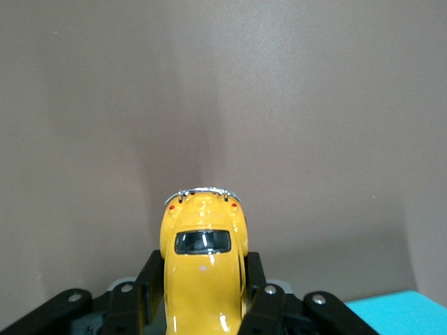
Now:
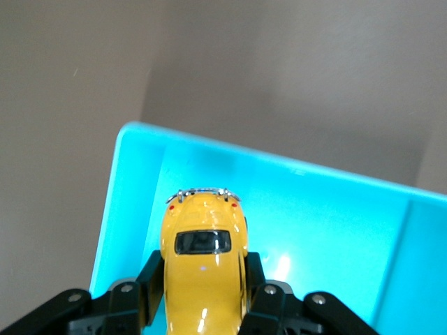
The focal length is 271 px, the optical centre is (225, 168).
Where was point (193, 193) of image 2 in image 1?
moved
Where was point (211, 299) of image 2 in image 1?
moved
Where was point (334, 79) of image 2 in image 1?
[271, 198]
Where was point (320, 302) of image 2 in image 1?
on the gripper
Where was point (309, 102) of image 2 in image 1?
[253, 237]
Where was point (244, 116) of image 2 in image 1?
hidden
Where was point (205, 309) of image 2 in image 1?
moved
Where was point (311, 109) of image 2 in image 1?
[260, 244]
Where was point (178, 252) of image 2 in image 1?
moved
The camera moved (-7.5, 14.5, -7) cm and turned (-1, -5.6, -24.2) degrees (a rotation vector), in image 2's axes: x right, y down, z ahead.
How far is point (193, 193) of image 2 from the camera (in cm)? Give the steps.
In image 1: it moved, so can't triangulate
Depth by eye ~ 15.4 cm
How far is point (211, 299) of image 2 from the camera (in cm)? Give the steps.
In image 1: it moved, so can't triangulate
Depth by eye ~ 12.6 cm
